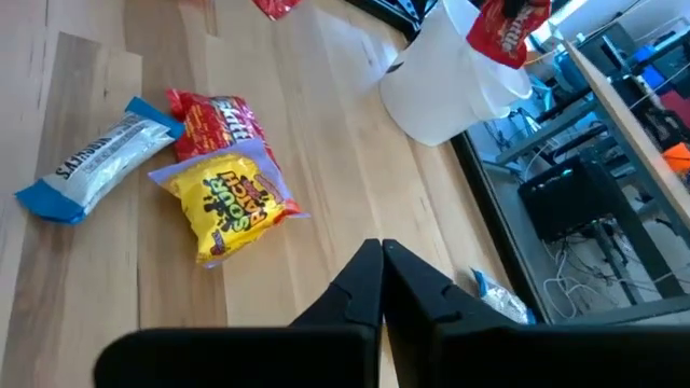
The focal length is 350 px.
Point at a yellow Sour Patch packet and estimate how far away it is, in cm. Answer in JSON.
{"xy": [226, 183], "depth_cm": 20.3}
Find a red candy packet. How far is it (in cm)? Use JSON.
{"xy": [497, 36], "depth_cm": 34.5}
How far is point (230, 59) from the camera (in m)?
0.289
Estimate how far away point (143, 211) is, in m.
0.191
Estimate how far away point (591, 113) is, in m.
2.430
